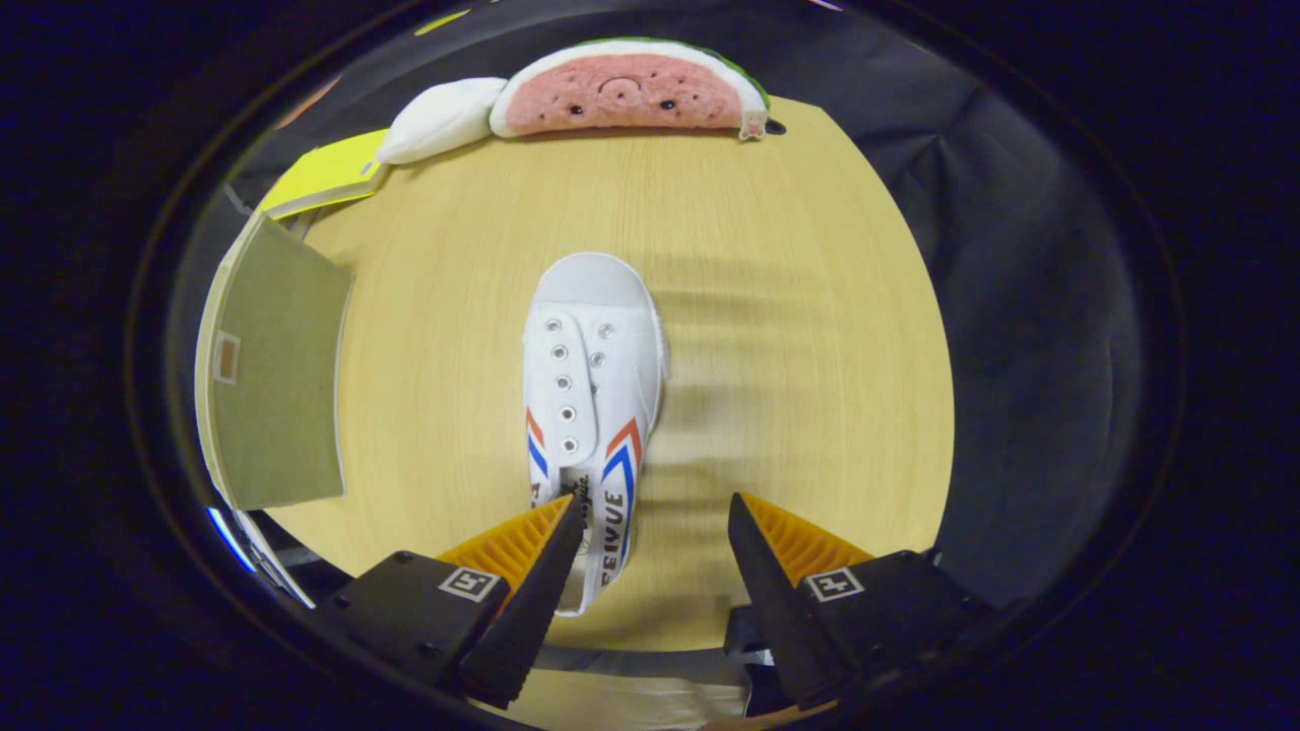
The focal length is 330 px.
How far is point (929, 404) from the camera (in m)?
0.21
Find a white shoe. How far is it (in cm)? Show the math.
Pixel: (592, 392)
Edges: (525, 435), (648, 435)
Size in the image = 648 - 525 = 123 px
True size ~ 6.6 cm
Distance from the camera = focal length * true size / size in the image = 330 * 6.6 / 123 = 17.7 cm
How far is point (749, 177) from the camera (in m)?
0.25
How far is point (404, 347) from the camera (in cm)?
20.3
